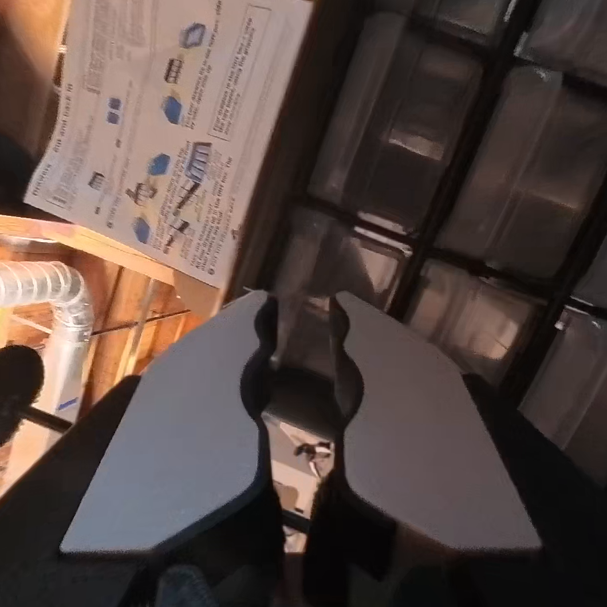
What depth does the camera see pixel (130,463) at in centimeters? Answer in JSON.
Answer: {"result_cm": 7.4}
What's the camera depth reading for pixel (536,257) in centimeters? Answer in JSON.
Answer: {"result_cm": 15.0}
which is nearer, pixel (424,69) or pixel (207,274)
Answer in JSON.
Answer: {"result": "pixel (424,69)"}
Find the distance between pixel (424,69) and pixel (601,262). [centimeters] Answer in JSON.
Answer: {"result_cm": 8.1}
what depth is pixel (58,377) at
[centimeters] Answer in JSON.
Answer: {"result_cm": 333.5}
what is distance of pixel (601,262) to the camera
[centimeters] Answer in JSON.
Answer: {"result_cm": 14.4}
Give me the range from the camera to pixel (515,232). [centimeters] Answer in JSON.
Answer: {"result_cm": 14.9}
